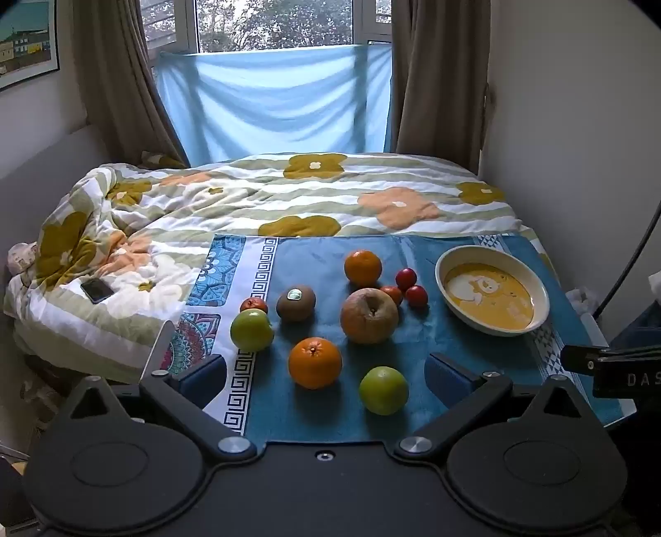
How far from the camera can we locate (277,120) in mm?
1525

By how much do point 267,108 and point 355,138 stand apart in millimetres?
534

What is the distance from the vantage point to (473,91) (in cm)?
124.1

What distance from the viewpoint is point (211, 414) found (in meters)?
0.319

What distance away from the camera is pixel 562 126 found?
0.779 m

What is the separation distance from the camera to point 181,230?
98.5 centimetres

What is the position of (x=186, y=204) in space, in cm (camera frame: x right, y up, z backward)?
(-53.9, 31.8, -108.3)

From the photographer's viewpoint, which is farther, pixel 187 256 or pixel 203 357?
pixel 187 256

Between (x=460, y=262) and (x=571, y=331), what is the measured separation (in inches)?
9.25

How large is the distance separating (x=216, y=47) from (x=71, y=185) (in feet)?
3.410

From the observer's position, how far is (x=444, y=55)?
112.3cm

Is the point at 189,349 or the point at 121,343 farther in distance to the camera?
the point at 121,343

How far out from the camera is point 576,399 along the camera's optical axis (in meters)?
0.065

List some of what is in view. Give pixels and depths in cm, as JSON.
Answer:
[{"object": "cream bowl", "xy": [455, 257], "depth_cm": 49.2}, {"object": "blue cloth", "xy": [413, 343], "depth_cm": 39.3}, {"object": "large wrinkled apple", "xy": [369, 316], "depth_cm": 35.7}, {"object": "flowered duvet", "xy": [289, 193], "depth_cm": 112.5}, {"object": "kiwi", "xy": [296, 303], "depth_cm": 40.6}, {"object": "phone", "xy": [96, 289], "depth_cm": 74.9}]

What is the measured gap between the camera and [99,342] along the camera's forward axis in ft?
2.094

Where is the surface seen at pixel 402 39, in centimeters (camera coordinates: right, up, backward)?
(38.3, 122.3, -112.5)

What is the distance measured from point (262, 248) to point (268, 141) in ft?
4.281
